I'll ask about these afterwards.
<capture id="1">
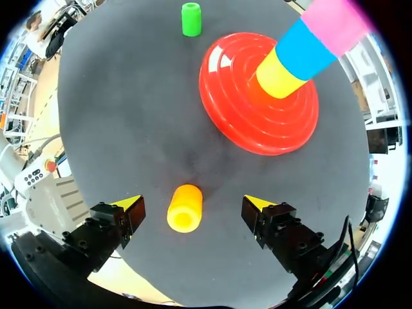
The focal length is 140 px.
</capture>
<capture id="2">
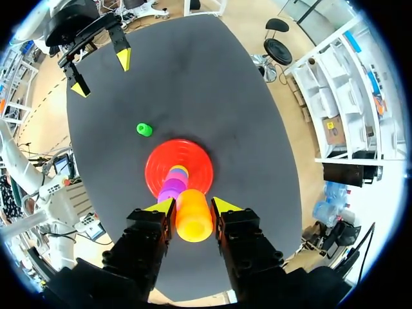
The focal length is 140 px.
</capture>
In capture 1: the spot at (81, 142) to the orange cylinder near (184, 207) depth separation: 5.6 centimetres
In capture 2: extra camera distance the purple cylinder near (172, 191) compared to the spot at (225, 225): 7.5 centimetres
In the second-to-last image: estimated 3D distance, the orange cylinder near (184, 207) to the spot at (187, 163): 6.0 centimetres
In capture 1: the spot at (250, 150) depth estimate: 14.1 centimetres
